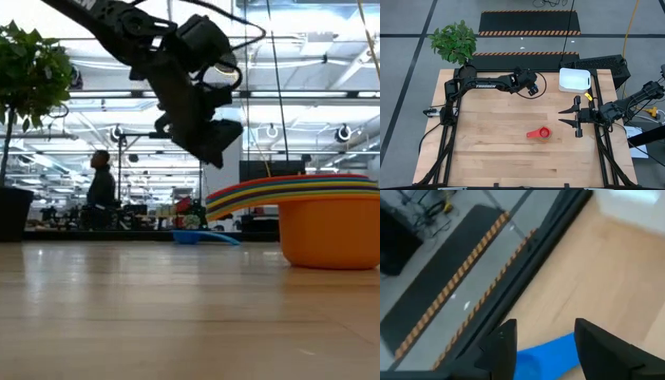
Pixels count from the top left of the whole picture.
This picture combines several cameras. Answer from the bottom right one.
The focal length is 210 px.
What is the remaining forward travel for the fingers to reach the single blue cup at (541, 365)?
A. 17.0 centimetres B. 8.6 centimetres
B. 8.6 centimetres
